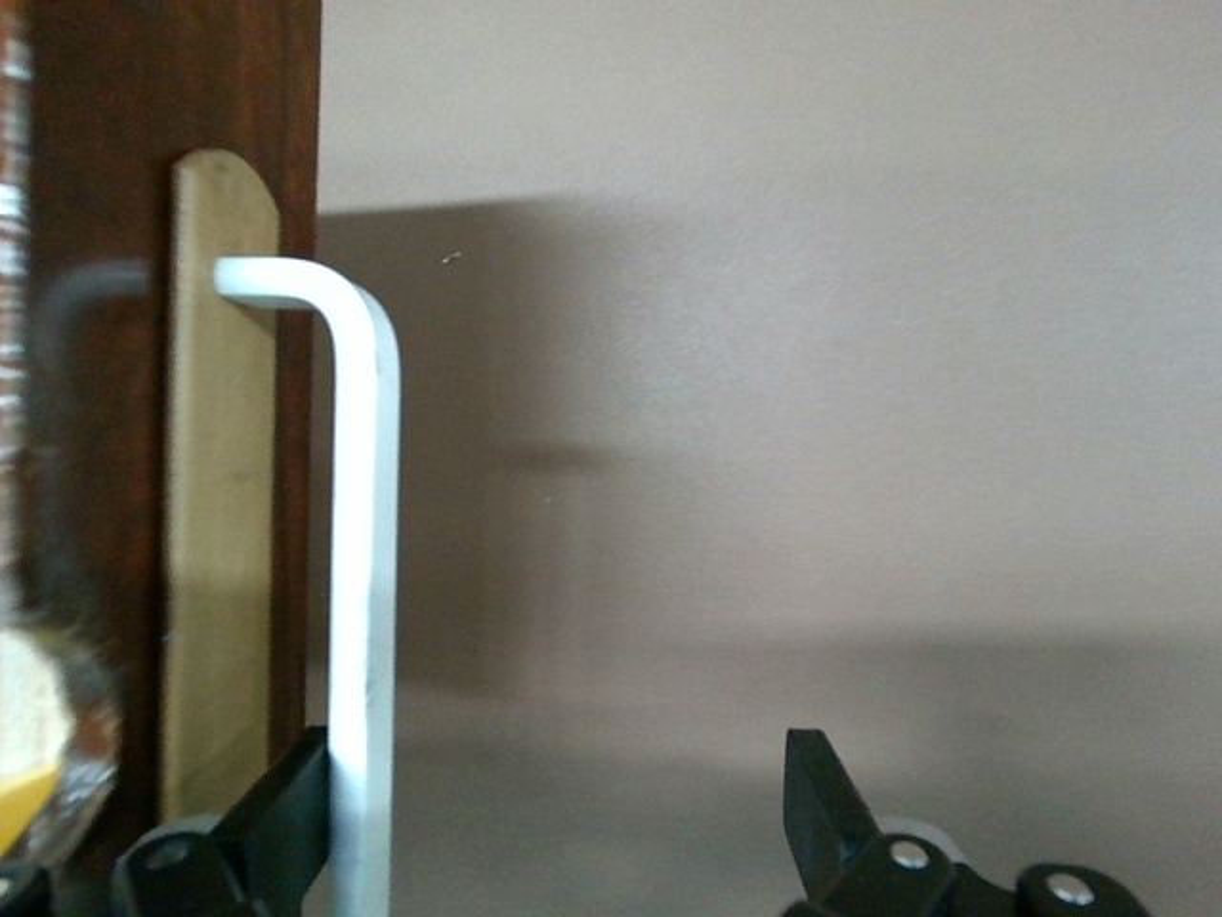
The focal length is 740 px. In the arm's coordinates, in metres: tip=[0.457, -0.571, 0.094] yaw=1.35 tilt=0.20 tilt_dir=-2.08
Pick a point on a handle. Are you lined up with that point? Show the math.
Handle: pixel (361, 593)
Spot straight below the gripper: (643, 629)
Gap right in the picture ≈ -0.029 m
Gap up in the picture ≈ 0.041 m
Picture right, in the arm's axes = (cos(yaw), sin(yaw)) = (cos(1.35), sin(1.35)) = (0.219, 0.976)
Picture up, in the arm's axes = (-sin(yaw), cos(yaw)) = (-0.976, 0.219)
Move = gap right · picture right + gap up · picture up = -0.029 · (0.219, 0.976) + 0.041 · (-0.976, 0.219) = (-0.046, -0.019) m
New position = tip + move = (0.457, -0.571) + (-0.046, -0.019) = (0.411, -0.590) m
Distance to move = √((-0.046)² + (-0.019)²) = 0.050 m
Lined up (within 0.02 m)? 0.050 ≥ 0.02, so no
